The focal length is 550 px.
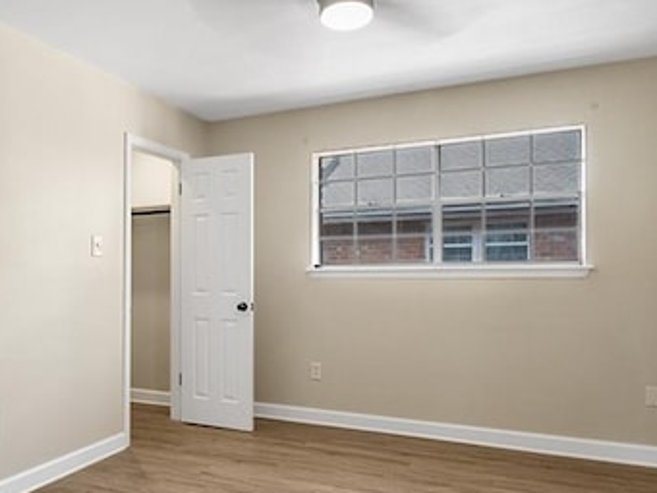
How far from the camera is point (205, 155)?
15.5 ft

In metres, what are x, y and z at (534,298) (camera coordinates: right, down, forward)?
(1.34, 0.35, 3.81)

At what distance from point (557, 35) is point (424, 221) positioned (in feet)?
4.76

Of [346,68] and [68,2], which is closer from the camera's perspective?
[68,2]

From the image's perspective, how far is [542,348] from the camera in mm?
3774

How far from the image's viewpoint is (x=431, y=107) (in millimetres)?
4114

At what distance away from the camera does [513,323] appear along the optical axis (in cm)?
384

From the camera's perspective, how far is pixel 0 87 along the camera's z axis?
9.07 feet

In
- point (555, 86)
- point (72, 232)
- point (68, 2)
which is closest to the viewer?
point (68, 2)

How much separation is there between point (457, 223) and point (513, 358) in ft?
3.29

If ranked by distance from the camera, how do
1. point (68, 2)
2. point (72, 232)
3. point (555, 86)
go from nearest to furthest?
point (68, 2) → point (72, 232) → point (555, 86)

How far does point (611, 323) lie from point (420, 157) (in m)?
1.68

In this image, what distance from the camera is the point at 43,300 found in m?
3.00

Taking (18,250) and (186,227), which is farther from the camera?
(186,227)

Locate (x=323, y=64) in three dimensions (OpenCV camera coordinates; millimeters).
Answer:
(-47, -1144, 3558)

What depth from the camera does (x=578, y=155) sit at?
384 centimetres

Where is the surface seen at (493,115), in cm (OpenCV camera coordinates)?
(111, -89, 395)

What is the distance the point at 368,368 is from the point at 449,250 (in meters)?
1.06

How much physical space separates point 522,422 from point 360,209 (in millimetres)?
1882

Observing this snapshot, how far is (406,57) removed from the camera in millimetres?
3476

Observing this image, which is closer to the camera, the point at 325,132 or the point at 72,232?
the point at 72,232

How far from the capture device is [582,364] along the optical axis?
3693 millimetres

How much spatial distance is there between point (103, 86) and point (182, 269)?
4.94 feet
